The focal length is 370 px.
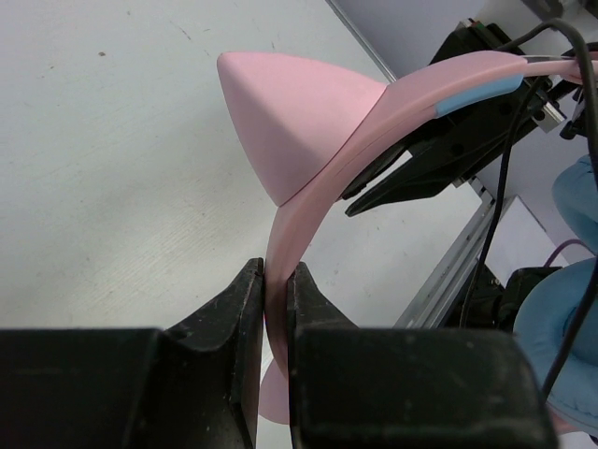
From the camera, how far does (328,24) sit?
23.85 inches

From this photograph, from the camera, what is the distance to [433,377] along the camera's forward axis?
0.031 metres

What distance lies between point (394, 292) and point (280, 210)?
16.45 inches

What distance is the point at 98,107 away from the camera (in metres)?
0.396

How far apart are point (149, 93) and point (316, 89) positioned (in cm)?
38.5

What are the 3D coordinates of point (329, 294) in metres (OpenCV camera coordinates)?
(0.046, 0.082, 0.454)

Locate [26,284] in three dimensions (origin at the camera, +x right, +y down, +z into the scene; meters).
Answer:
(-0.235, 0.050, 0.322)

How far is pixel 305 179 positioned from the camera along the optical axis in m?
0.109

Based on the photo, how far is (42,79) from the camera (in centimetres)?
37.8

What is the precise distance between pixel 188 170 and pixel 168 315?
0.535ft

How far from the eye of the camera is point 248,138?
0.115 meters

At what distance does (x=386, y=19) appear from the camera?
633 millimetres

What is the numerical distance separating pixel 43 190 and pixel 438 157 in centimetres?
35.2

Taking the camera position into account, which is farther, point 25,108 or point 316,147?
point 25,108

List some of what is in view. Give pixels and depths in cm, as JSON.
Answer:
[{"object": "pink headband", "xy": [308, 200], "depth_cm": 11.0}]

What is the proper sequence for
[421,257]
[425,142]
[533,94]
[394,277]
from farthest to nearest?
[421,257], [394,277], [425,142], [533,94]

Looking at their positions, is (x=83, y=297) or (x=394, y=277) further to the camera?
(x=394, y=277)

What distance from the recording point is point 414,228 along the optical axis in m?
0.552
